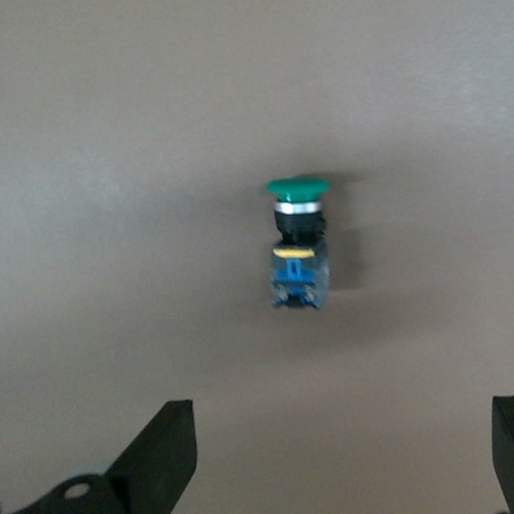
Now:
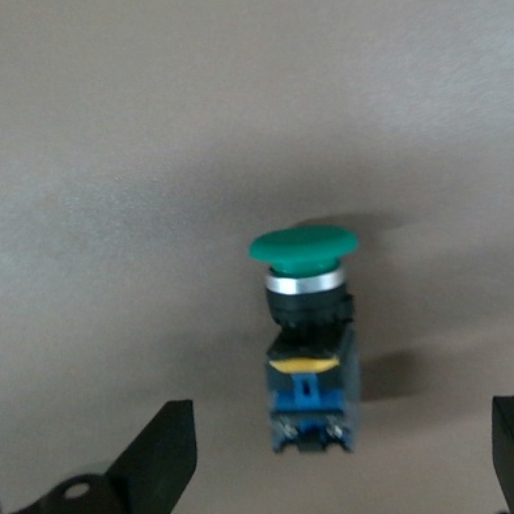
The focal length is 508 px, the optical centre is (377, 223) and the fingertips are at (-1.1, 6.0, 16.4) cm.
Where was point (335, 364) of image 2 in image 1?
[311, 255]
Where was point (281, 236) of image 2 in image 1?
[285, 180]
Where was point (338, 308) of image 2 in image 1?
[315, 224]
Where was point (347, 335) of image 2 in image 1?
[320, 242]
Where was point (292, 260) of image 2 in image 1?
[291, 192]
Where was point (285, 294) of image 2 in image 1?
[285, 213]
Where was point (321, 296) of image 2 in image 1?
[306, 216]
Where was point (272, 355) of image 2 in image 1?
[275, 246]
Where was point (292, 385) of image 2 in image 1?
[286, 266]
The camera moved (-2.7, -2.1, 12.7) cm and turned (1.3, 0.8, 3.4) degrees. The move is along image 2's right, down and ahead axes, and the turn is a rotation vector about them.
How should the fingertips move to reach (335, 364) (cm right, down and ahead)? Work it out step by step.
Match in image 1: (311, 255)
Lens distortion: small
Without the rotation = (311, 255) rotated by (-1.3, -0.8, -3.4) degrees = (306, 271)
Disparity in y = 271 − 364 = -93 px
Pixels from centre = 271 − 223 = 48 px
Depth = (focal length × move down − pixels from centre × move ahead) ÷ disparity = (508 × (-2.1) − 48 × 12.7) ÷ (-93) = (-1066.8 − 609.6) ÷ (-93) = -1676.4 ÷ (-93) = 18.0 cm
Right of the camera = (x − centre x) × depth ÷ focal length = (335 − 377) × 18.0 ÷ 508 = -1.5 cm
Down from the camera = (y − centre y) × depth ÷ focal length = (364 − 223) × 18.0 ÷ 508 = 5.0 cm
Offset = (right, down, depth) − fingertips = (-1.5, 5.0, 18.0) − (-1.1, 6.0, 16.4) = (-0.4, -1.0, 1.6) cm
Would the fingertips close on that exact spot? no
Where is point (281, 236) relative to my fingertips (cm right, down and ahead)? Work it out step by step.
Match in image 1: (285, 180)
Lens distortion: small
Without the rotation = (285, 180) rotated by (-1.3, -0.8, -3.4) degrees = (276, 197)
Disparity in y = 197 − 236 = -39 px
Pixels from centre = 197 − 223 = -26 px
Depth = (focal length × move down − pixels from centre × move ahead) ÷ disparity = (508 × (-2.1) − (-26) × 12.7) ÷ (-39) = (-1066.8 − (-330.2)) ÷ (-39) = -736.6 ÷ (-39) = 18.9 cm
Right of the camera = (x − centre x) × depth ÷ focal length = (281 − 377) × 18.9 ÷ 508 = -3.6 cm
Down from the camera = (y − centre y) × depth ÷ focal length = (236 − 223) × 18.9 ÷ 508 = 0.5 cm
Offset = (right, down, depth) − fingertips = (-3.6, 0.5, 18.9) − (-1.1, 6.0, 16.4) = (-2.5, -5.5, 2.5) cm
Would the fingertips close on that exact spot? no
